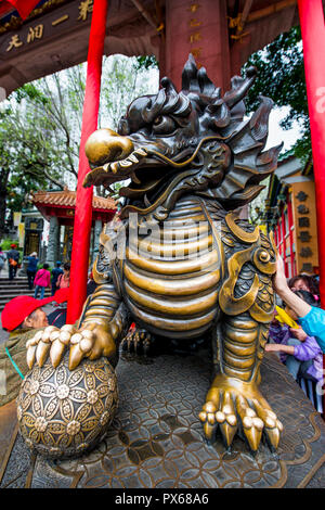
**Can you tell how far the carved stone ball at (67,407) is from the camera in centimetres? Round it. Just the number.**
92

**Can you tell how far the bronze dragon statue is from the camera in centimetres? Round it. Just the number.**
118

**Can you tell how far the point at (36,399) is from the camera in centimetres? Round it. Just the number.**
94

**Can you tell how far the point at (151,126) is from the camera in centimetres? Round it. Just the number.**
123

**Can you tell how far the point at (131,275) is from the camera in centimetres? Round it. Just the number.**
122

